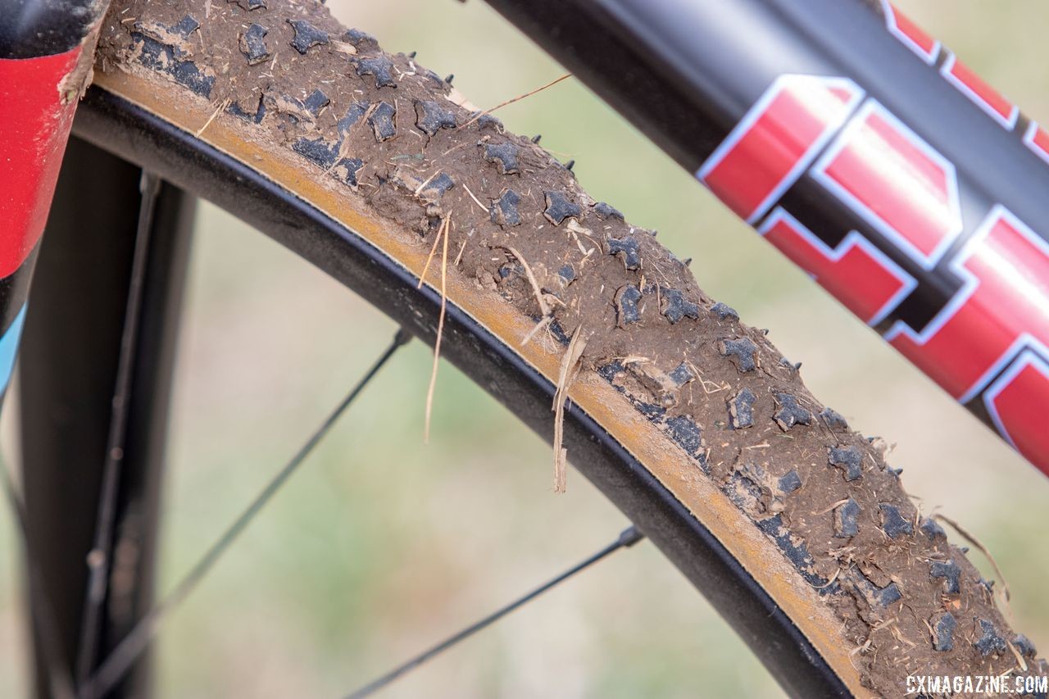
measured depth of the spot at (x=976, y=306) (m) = 0.192
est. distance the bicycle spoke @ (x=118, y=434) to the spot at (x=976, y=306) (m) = 0.198
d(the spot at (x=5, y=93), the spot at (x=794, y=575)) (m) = 0.130
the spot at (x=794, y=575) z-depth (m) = 0.215
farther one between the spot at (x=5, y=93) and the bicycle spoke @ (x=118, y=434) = bicycle spoke @ (x=118, y=434)
